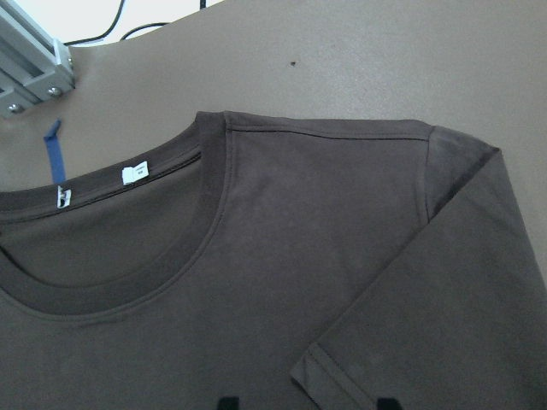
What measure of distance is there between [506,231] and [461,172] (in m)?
0.04

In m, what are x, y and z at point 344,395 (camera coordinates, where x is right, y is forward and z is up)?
(0.037, 0.209, -0.102)

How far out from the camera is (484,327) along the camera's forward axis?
8.16 inches

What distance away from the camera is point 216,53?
29.2 cm

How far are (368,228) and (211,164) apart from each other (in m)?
0.11

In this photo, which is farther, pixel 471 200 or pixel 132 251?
pixel 132 251

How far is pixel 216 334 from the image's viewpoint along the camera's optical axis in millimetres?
230

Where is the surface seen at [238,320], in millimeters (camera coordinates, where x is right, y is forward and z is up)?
(-21, 230, -68)

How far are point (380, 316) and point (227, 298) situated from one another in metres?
0.09

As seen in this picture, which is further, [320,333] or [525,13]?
[525,13]

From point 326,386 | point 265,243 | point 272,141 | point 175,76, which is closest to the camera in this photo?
point 326,386

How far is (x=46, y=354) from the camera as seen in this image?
0.800ft

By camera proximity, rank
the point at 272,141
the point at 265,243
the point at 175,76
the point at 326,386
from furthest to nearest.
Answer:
the point at 175,76, the point at 272,141, the point at 265,243, the point at 326,386

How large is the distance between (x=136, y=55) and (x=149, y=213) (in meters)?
0.13

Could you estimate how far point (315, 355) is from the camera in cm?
21.7

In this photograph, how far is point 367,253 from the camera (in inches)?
9.03

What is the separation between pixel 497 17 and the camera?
26.2cm

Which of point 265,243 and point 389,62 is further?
point 389,62

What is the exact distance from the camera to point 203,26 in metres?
0.30

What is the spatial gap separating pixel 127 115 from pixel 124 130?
0.039 ft

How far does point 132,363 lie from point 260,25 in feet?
0.81

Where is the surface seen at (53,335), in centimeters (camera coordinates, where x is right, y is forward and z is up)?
(-13.8, 24.7, -8.2)

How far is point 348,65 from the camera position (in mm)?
270
